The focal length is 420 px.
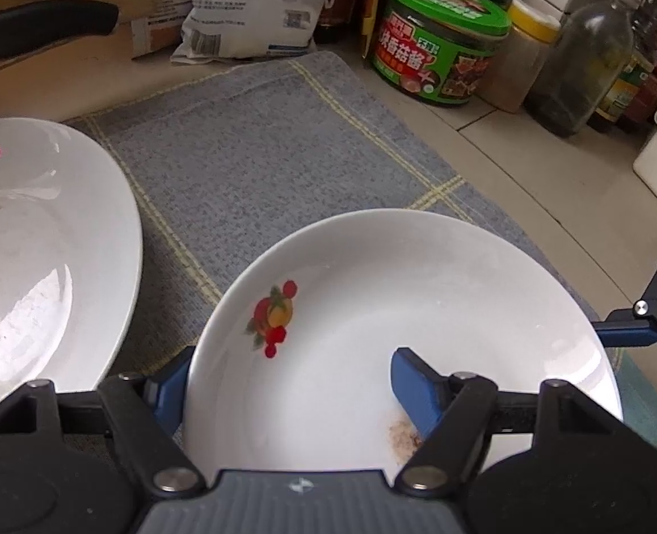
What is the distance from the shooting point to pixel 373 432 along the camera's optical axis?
15.2 centimetres

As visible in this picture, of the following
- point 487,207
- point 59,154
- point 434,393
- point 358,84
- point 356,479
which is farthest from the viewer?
point 358,84

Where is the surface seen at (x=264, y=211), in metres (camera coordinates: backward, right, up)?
(-0.211, -0.032, 0.028)

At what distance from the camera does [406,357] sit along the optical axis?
0.454ft

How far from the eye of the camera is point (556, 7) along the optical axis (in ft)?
0.981

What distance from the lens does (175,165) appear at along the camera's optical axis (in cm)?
21.2

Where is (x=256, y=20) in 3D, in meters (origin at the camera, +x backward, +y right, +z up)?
(-0.256, -0.048, 0.172)

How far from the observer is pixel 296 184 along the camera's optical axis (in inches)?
8.91

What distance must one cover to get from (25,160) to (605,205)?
0.425m

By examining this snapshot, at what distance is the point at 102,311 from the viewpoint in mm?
138

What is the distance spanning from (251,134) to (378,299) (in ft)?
0.430

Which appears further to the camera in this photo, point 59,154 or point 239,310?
point 59,154

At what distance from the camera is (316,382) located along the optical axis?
6.18 inches

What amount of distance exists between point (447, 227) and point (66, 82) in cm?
26.6

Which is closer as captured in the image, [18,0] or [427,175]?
[18,0]

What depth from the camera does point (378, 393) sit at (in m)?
0.160

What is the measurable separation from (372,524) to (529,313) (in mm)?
151

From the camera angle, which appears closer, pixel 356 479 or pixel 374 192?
pixel 356 479

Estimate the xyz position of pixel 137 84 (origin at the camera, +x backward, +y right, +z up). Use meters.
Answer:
(-0.248, -0.129, 0.124)

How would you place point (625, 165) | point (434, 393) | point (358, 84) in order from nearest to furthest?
point (434, 393)
point (358, 84)
point (625, 165)

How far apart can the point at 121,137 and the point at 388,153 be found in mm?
165

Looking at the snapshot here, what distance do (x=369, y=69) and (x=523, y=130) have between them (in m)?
0.149

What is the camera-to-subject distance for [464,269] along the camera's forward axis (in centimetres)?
18.1
